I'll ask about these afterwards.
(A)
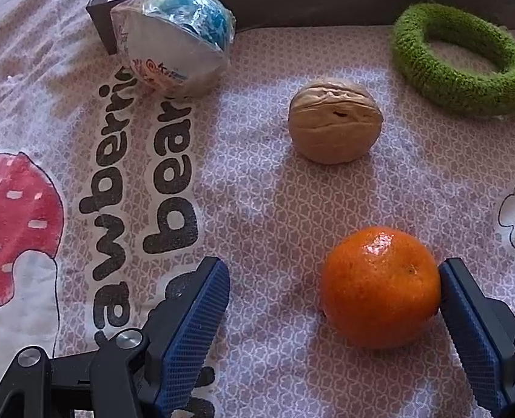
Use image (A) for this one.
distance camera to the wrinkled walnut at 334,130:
5 inches
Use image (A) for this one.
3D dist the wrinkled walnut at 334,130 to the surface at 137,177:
3 inches
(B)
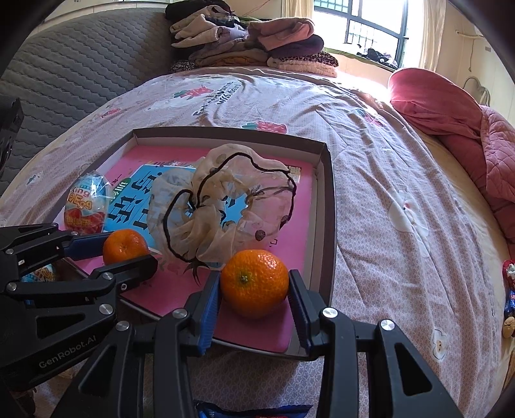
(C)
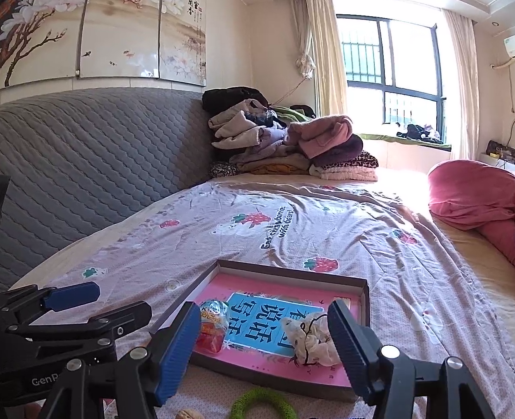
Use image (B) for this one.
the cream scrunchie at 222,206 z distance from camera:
5 inches
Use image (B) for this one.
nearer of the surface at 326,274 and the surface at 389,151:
the surface at 326,274
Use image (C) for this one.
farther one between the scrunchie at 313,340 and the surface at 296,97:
the surface at 296,97
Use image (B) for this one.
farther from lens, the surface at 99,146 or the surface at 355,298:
the surface at 99,146
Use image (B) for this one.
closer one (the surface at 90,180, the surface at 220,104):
the surface at 90,180
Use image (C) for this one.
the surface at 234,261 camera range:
19 inches
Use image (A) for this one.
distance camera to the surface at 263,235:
5 inches
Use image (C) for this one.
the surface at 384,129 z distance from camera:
102 inches
